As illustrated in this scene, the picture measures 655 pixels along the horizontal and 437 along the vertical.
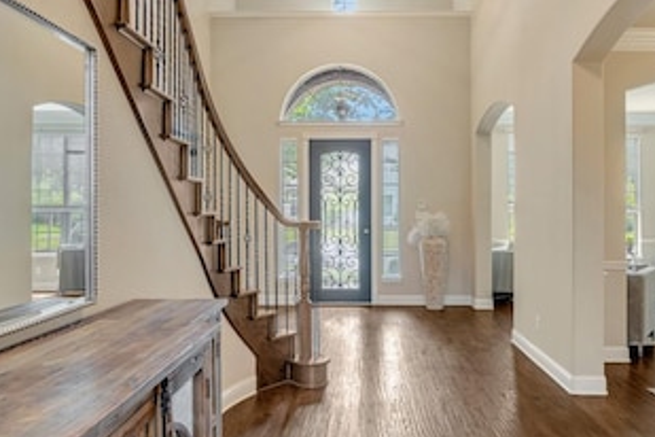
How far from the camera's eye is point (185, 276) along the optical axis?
10.5 feet

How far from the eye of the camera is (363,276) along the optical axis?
8.05 m

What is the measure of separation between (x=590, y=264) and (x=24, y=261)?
3377mm

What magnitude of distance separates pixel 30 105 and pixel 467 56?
679 centimetres

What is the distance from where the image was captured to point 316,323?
14.4ft

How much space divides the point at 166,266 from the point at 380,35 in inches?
227

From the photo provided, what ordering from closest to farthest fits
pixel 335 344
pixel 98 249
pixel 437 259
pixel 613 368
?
pixel 98 249 < pixel 613 368 < pixel 335 344 < pixel 437 259

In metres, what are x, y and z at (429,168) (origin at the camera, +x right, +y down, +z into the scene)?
(1.43, -0.69, 7.81)

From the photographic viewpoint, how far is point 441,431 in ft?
10.9

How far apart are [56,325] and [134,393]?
0.80 metres

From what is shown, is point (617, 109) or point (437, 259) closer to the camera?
point (617, 109)

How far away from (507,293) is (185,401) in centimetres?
718

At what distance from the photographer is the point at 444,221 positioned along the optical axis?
749 cm

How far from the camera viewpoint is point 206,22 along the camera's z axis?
7.68m

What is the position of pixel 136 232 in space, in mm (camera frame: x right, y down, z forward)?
(-846, 60, 2635)

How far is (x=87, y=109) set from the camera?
217cm

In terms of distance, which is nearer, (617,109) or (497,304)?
(617,109)

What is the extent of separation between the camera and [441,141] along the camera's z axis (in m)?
7.77

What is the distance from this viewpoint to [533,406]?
12.2ft

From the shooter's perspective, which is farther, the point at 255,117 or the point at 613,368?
the point at 255,117

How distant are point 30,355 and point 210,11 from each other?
23.0 ft

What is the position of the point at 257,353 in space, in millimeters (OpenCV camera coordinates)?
(-482, 956, 4123)

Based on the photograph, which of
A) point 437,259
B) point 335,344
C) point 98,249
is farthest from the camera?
point 437,259
